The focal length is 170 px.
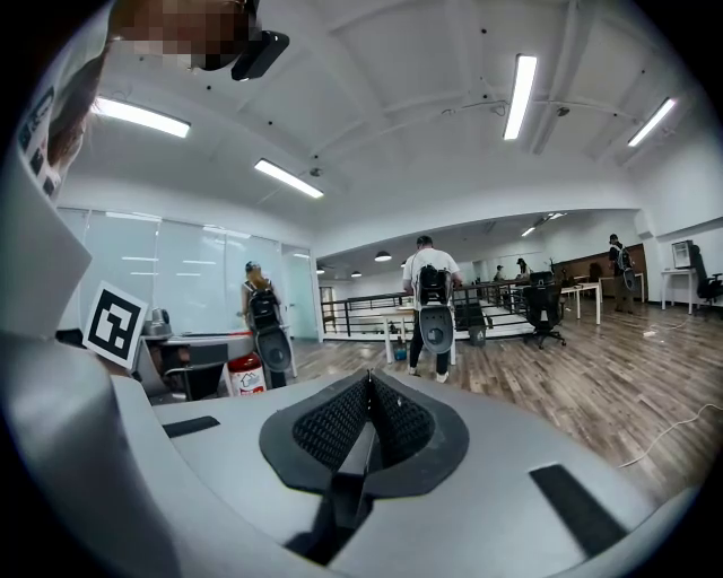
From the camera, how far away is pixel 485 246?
15.281ft

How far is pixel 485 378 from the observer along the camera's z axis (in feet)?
4.796

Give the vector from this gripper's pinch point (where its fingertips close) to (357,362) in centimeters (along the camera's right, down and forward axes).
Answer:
(-20.6, 111.4, 238.3)

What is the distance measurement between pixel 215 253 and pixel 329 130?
262.6cm

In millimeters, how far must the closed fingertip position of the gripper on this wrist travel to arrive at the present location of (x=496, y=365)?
2344

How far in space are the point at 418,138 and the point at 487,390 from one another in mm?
3725

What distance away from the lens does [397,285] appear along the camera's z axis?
567.2 centimetres

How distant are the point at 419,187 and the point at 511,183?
1727 millimetres

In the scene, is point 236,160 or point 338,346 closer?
point 236,160

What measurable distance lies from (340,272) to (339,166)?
3653mm

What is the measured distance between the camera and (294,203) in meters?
3.491

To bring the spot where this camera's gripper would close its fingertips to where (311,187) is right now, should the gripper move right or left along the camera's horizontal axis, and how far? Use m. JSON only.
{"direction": "left", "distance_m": 0.930}

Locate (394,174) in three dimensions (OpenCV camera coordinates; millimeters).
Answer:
(487, -2357, 3157)

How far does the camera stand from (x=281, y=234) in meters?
3.227

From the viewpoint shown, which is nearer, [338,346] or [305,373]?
[305,373]

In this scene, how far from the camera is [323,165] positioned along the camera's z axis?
2.833 m

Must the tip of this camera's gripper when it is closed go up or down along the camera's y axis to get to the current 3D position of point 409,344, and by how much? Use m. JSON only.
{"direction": "down", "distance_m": 1.019}

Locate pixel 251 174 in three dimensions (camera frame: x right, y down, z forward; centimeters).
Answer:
(-218.6, -206.0, 238.7)

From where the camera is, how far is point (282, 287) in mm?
3156

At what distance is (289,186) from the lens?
296.6 cm

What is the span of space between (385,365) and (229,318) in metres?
2.464

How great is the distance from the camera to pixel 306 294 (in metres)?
3.877

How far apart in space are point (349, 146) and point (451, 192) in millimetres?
2010

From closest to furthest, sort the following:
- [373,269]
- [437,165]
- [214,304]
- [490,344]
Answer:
[214,304] → [490,344] → [437,165] → [373,269]

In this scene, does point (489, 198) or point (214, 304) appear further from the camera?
point (489, 198)

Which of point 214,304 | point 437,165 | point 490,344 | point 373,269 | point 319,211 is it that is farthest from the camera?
point 373,269

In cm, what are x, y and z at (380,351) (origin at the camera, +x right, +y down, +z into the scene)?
(15.5, 114.2, 290.5)
